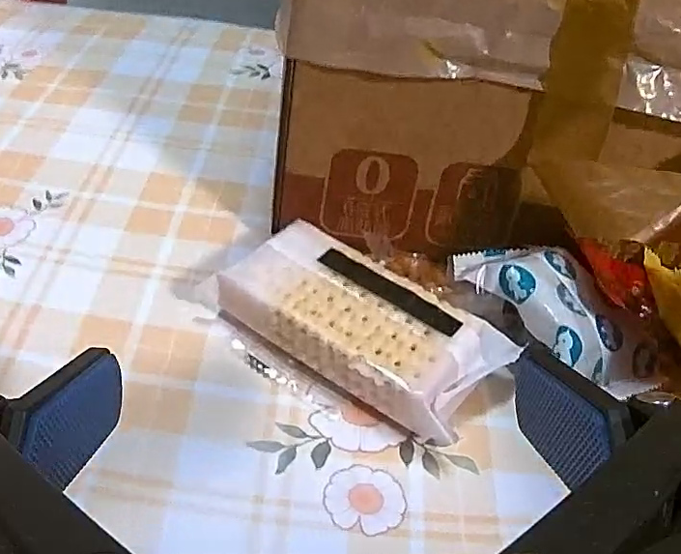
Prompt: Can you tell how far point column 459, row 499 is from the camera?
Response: 23.0 centimeters

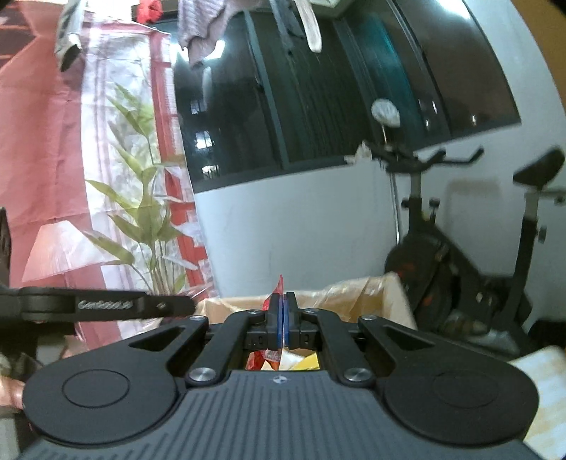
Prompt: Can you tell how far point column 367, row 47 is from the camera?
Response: 149.7 centimeters

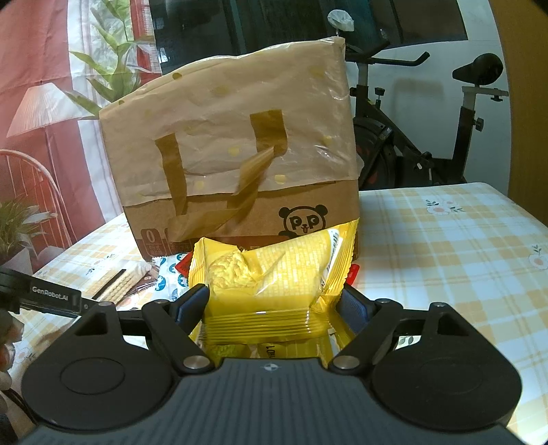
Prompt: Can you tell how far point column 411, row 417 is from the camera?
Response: 3.3 centimeters

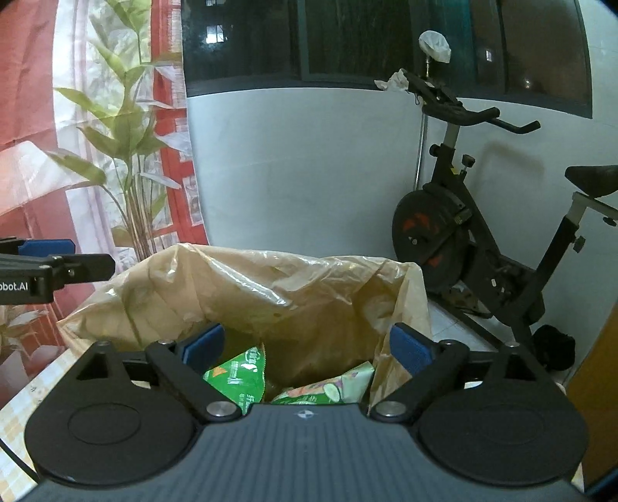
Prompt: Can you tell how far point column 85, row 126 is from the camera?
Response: 42.8 centimeters

